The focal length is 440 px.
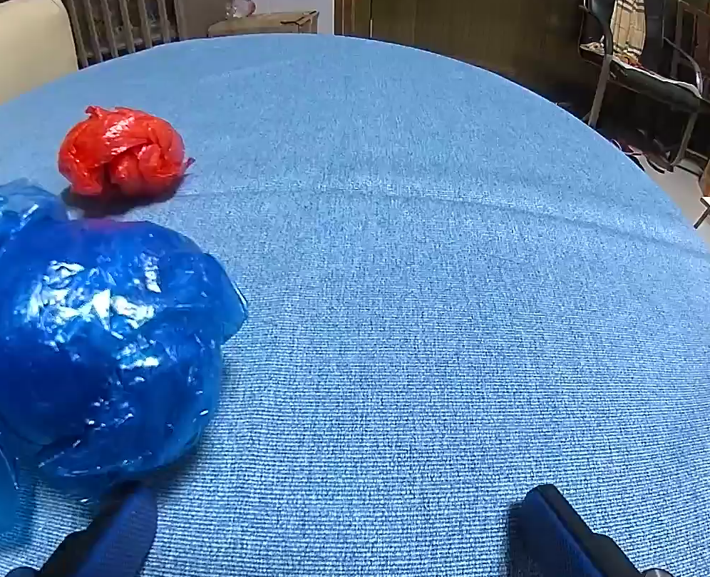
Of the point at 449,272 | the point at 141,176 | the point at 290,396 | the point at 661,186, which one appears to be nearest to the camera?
the point at 290,396

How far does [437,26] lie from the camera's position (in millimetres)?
2076

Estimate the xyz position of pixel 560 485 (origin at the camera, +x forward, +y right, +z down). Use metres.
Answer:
(0.110, 0.062, 0.055)

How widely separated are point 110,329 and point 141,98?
1.146 feet

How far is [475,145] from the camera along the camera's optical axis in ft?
0.857

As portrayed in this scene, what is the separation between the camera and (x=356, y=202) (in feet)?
0.675

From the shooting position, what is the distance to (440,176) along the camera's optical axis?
0.746 feet

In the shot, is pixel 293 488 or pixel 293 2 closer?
pixel 293 488

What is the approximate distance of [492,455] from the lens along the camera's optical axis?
0.384ft

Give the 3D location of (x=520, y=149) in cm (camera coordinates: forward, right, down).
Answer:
(26.4, 10.8, -9.4)

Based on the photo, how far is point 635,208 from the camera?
228 millimetres

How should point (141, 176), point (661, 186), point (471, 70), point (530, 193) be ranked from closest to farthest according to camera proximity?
point (141, 176), point (530, 193), point (471, 70), point (661, 186)

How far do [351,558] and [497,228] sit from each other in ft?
0.507

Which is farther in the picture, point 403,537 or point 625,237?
point 625,237

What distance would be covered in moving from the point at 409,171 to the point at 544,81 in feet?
8.286

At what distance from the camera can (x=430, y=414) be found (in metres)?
0.126

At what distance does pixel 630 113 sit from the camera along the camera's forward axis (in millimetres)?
2055

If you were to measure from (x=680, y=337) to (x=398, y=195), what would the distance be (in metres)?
0.148

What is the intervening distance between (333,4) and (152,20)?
0.956m

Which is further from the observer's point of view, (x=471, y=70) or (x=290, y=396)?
(x=471, y=70)

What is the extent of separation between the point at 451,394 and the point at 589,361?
57 millimetres

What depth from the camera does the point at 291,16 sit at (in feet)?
5.955

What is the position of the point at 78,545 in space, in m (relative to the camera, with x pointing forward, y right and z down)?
(0.065, -0.057, 0.051)
